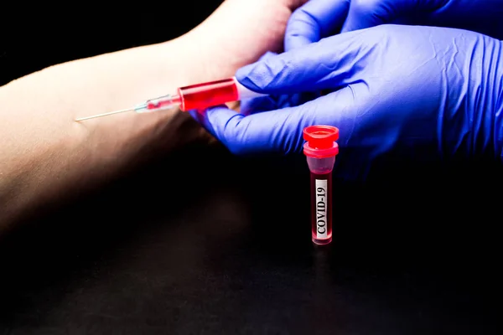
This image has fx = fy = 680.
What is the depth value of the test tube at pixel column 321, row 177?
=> 31.5 centimeters
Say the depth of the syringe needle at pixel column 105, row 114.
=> 37.7 centimeters
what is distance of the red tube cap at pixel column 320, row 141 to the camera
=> 30.3 centimeters
